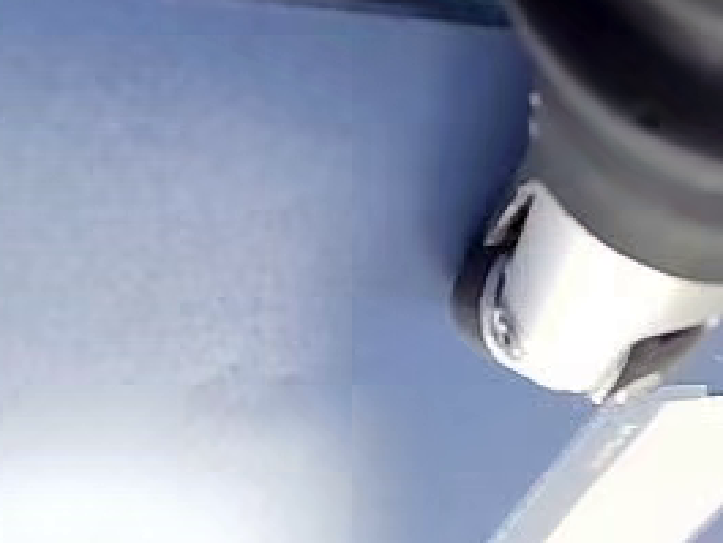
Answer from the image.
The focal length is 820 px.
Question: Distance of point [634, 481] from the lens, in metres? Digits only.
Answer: 0.174

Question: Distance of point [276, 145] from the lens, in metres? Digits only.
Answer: 0.080

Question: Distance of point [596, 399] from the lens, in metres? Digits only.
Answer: 0.098

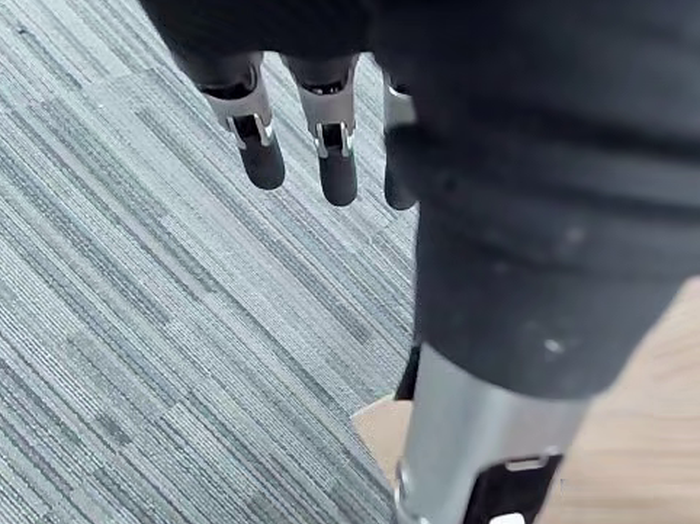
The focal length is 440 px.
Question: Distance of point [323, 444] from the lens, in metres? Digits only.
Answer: 0.601

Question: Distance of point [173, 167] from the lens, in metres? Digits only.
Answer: 0.708

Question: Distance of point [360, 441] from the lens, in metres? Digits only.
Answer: 0.624

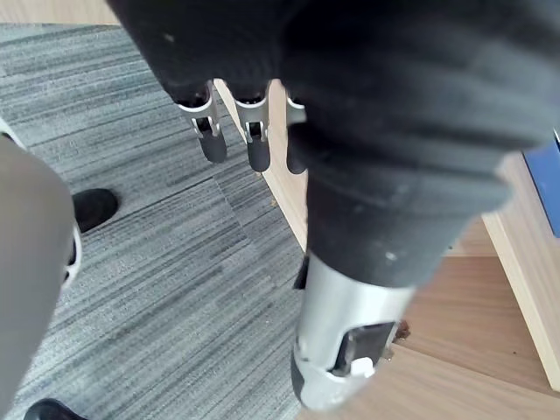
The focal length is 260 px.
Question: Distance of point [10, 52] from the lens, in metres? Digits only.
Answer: 0.465

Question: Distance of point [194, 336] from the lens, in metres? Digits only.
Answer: 0.557

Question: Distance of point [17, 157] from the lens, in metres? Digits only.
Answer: 0.152

